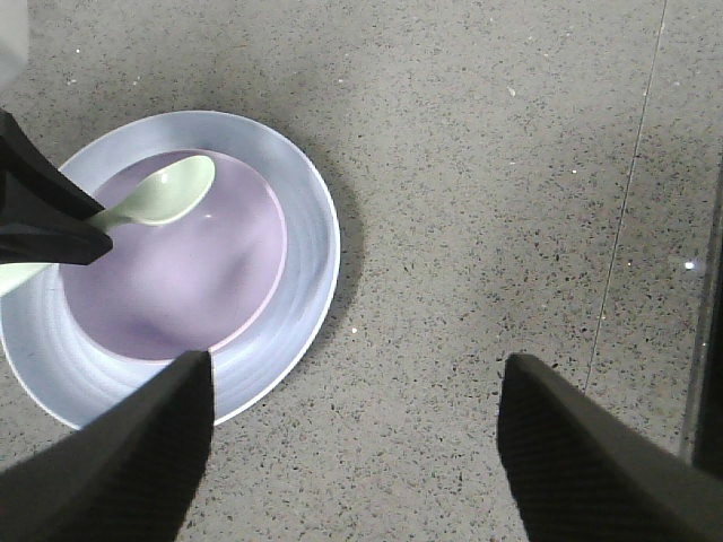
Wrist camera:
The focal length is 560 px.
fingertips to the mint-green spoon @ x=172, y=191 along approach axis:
185 mm.
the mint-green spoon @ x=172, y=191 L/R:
Left.
